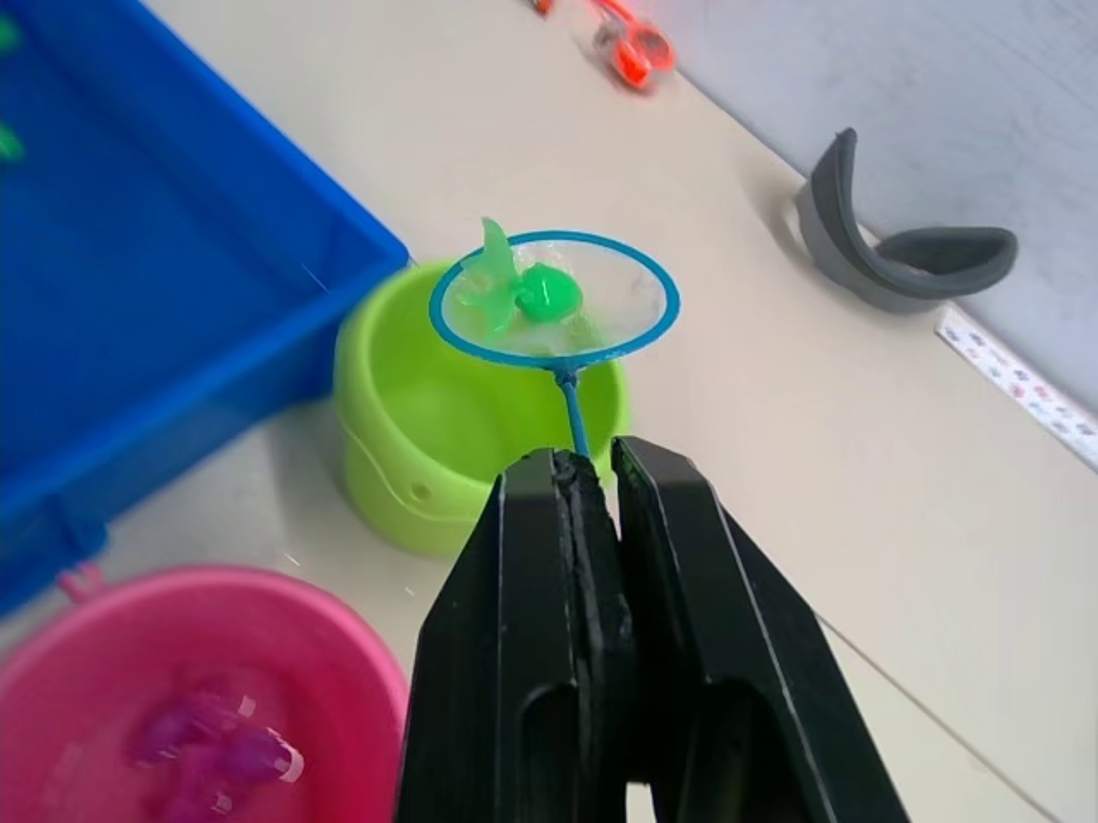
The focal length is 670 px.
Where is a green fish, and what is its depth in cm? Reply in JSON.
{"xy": [524, 295], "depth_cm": 21.2}
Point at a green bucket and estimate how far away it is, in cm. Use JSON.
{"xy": [443, 429], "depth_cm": 30.0}
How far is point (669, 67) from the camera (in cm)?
56.4
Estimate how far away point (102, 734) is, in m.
0.196
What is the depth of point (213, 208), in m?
0.330
